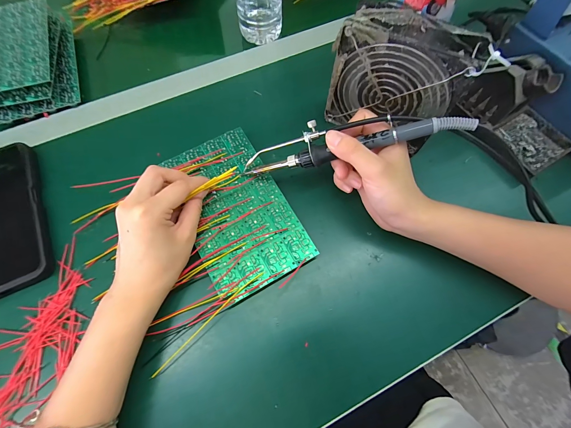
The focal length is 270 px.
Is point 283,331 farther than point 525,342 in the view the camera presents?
No

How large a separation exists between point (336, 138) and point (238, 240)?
0.441 feet

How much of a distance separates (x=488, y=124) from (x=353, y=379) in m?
0.323

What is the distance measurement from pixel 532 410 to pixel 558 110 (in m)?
1.037

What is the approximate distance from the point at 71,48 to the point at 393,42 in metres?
0.434

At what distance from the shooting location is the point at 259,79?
0.356m

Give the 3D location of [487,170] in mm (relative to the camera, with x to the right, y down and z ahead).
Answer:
(225, -48, 296)

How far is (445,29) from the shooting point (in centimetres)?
22.3

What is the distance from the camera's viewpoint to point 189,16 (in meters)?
0.473

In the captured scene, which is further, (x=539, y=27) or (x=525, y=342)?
(x=525, y=342)

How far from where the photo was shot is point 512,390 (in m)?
0.886

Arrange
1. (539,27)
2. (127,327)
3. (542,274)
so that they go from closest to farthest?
(127,327), (542,274), (539,27)

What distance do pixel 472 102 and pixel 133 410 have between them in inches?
18.32

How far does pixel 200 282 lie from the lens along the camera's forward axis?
0.891 ft

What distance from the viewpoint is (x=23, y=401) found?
0.225 metres

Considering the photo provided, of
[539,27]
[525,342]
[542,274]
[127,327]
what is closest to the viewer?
[127,327]

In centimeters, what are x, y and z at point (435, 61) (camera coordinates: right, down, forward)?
(12.4, -12.6, 22.0)

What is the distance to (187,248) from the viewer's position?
0.802 feet

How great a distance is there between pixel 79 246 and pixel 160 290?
0.393ft

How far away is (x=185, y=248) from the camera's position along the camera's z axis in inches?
9.50

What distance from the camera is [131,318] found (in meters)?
0.210

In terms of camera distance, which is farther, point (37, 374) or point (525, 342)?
point (525, 342)

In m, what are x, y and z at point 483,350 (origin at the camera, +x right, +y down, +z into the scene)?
(0.688, 0.476, 0.924)
